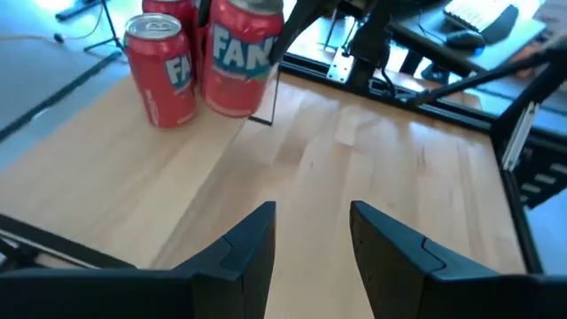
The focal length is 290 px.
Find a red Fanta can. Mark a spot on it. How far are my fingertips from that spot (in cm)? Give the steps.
Where the fingertips would meet: at (312, 212), depth ≈ 11.0 cm
Red Fanta can: at (163, 71), depth ≈ 30.7 cm
Ahead = object depth − fingertip depth = 30.7 − 11.0 = 19.7 cm
Right of the fingertips ≈ -14.2 cm
Down from the fingertips ≈ -11.7 cm
Total distance = √(ahead² + right² + down²) = √(19.7² + (-14.2)² + (-11.7)²) = 27.0 cm
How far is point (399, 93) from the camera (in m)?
0.734
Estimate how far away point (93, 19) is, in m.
2.301
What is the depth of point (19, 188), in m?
0.287
